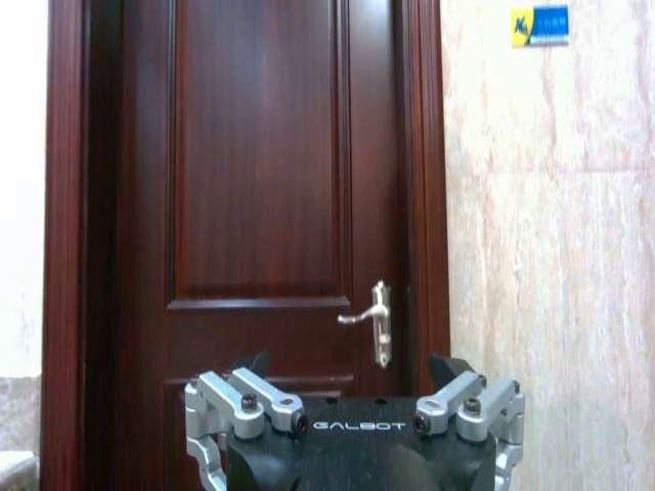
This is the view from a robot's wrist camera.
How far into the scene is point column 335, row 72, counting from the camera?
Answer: 823 millimetres.
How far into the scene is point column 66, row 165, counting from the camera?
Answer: 708 millimetres.
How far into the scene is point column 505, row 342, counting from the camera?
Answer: 685 millimetres.
